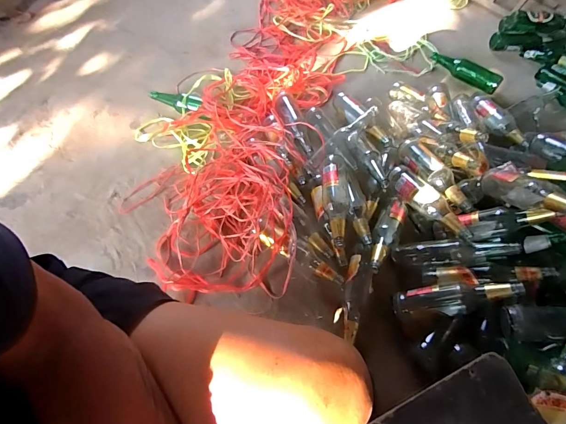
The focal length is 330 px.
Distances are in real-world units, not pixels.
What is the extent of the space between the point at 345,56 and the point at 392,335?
1.076 m

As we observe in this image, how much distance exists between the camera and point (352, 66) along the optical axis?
4.289ft

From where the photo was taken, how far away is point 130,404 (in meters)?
0.272

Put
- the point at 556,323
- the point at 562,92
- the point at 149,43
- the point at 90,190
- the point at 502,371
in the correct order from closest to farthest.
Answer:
the point at 502,371 → the point at 556,323 → the point at 90,190 → the point at 562,92 → the point at 149,43

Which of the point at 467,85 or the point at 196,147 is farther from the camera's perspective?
the point at 467,85

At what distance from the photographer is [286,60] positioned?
1.288 m

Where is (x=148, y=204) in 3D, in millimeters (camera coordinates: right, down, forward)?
(-386, -21, 976)

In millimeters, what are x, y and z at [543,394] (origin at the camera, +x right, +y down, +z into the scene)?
(436, 305, 544)

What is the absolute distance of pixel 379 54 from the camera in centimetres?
134.4

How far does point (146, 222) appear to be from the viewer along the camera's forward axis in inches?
37.99

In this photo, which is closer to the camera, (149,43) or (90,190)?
(90,190)

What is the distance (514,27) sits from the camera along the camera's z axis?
54.76 inches

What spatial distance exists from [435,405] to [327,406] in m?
0.368

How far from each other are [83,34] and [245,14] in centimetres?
72.0

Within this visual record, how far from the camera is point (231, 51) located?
1356mm

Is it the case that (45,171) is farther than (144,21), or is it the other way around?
(144,21)

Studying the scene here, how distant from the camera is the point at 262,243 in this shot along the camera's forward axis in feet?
2.766

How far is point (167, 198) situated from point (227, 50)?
73.6 cm

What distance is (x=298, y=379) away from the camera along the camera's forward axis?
26.2 cm

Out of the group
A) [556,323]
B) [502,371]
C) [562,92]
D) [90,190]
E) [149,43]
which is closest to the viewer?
[502,371]

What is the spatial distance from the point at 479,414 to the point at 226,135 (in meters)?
0.895

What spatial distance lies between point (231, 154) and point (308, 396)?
0.803 m

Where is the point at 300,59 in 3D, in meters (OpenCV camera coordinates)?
(0.069, -0.602, 1.317)
